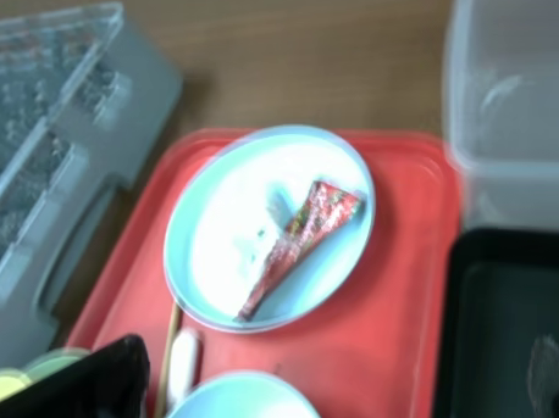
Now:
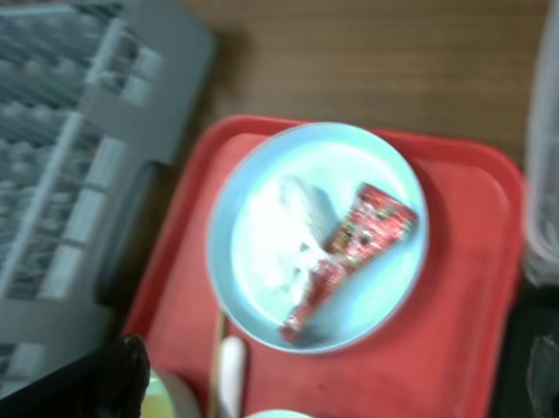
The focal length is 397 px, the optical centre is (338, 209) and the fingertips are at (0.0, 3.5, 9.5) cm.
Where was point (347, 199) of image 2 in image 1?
[304, 192]
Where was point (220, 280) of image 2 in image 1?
[177, 276]
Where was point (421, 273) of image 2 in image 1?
[370, 248]
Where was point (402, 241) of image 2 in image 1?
[352, 221]
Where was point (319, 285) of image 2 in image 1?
[274, 265]
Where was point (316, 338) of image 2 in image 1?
[270, 317]
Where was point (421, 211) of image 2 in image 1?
[370, 194]
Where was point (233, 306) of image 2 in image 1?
[189, 296]
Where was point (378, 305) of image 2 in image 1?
[330, 281]
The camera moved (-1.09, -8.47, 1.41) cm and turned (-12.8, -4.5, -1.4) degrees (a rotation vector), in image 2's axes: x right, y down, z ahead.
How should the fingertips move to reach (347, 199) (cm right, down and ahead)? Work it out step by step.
Match in image 1: (304, 192)
Lens distortion: small
Corrected for the turn = (304, 192) rotated by (12.8, 4.5, 1.4) degrees = (336, 100)
Parallax in y = 100 − 199 = -99 px
Pixels from centre = 100 − 209 = -109 px
Depth = (focal length × move down − pixels from centre × move ahead) / parallax = (397 × (-8.47) − (-109) × 1.41) / (-99) = (-3362.59 − (-153.69)) / (-99) = -3208.9 / (-99) = 32.4 cm
Right of the camera = (x − centre x) × depth / focal length = (347 − 338) × 32.4 / 397 = 0.7 cm
Down from the camera = (y − centre y) × depth / focal length = (199 − 209) × 32.4 / 397 = -0.8 cm
From the fingertips = (right, down, depth) − fingertips = (0.7, -0.8, 32.4) − (0.0, 3.5, 9.5) = (0.7, -4.3, 22.9) cm
Is that point where the fingertips would close? no
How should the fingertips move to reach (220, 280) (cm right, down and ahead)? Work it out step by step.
Match in image 1: (177, 276)
Lens distortion: small
Corrected for the turn = (177, 276) rotated by (12.8, 4.5, 1.4) degrees = (213, 183)
Parallax in y = 183 − 280 = -97 px
Pixels from centre = 183 − 209 = -26 px
Depth = (focal length × move down − pixels from centre × move ahead) / parallax = (397 × (-8.47) − (-26) × 1.41) / (-97) = (-3362.59 − (-36.66)) / (-97) = -3325.93 / (-97) = 34.3 cm
Right of the camera = (x − centre x) × depth / focal length = (220 − 338) × 34.3 / 397 = -10.2 cm
Down from the camera = (y − centre y) × depth / focal length = (280 − 209) × 34.3 / 397 = 6.1 cm
From the fingertips = (right, down, depth) − fingertips = (-10.2, 6.1, 34.3) − (0.0, 3.5, 9.5) = (-10.2, 2.6, 24.8) cm
Is that point where the fingertips would close? no
